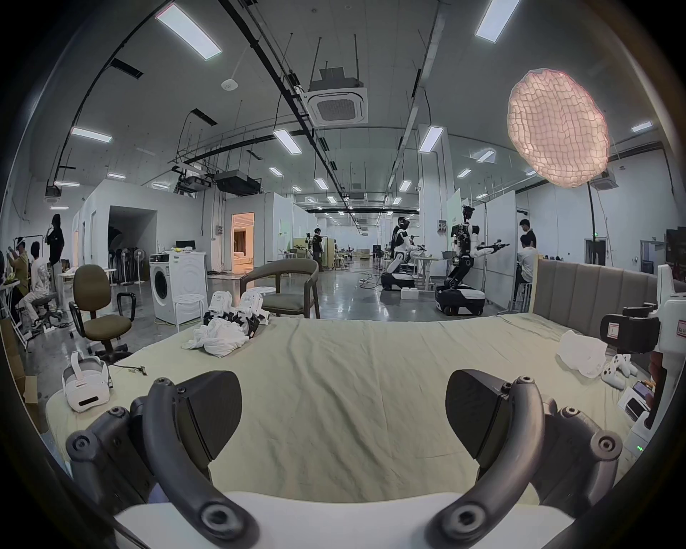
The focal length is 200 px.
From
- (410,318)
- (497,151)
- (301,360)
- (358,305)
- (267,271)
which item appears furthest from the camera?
(497,151)

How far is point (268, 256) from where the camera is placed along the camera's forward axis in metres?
6.902

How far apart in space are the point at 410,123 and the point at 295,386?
570.6cm

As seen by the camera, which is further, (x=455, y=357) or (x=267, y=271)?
(x=267, y=271)

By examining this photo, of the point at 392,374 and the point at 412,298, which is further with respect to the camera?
the point at 412,298

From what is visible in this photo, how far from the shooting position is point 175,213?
5166 millimetres

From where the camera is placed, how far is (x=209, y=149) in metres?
5.228

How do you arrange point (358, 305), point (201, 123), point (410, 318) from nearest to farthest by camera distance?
point (410, 318), point (358, 305), point (201, 123)

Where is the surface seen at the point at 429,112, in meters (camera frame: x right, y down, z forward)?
(2.331, -4.400, 4.004)

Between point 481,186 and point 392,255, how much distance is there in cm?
580.1

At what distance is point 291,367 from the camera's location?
582 mm

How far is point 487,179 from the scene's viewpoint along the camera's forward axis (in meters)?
6.241

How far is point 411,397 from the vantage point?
1.427 ft

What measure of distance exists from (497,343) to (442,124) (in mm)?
6872

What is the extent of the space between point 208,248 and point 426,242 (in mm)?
7384

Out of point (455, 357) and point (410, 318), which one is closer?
point (455, 357)

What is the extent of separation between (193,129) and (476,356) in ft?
27.729

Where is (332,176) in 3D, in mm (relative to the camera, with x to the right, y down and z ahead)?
(-428, -3807, 7196)

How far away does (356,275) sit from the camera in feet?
20.759

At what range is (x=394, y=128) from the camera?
526.9 cm

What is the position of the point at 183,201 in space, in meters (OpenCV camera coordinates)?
(-5.738, -2.634, 5.488)

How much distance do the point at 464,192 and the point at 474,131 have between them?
98.54 inches

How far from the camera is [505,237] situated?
2.358 m
